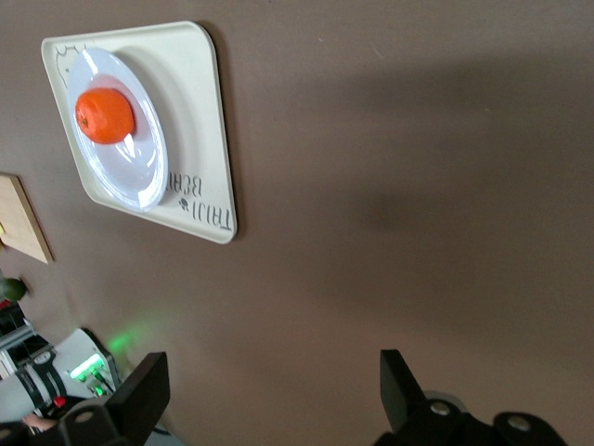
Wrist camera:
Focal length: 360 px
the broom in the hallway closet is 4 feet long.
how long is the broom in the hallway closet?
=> it's 4 feet long.
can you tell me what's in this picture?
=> a brown tabletop seen from above, with an orange fruit on a pale plate on a white tray, part of a wooden board, a robot arm with a green light at the lower left, and dark gripper fingers along the bottom.
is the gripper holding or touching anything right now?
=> no, the gripper is open and empty.
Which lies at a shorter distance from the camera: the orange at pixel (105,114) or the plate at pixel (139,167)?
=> the orange
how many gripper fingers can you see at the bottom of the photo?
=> there are two gripper fingers.
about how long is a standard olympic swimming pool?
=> it's 50 meters long.
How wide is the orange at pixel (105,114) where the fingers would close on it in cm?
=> 6.9 centimetres
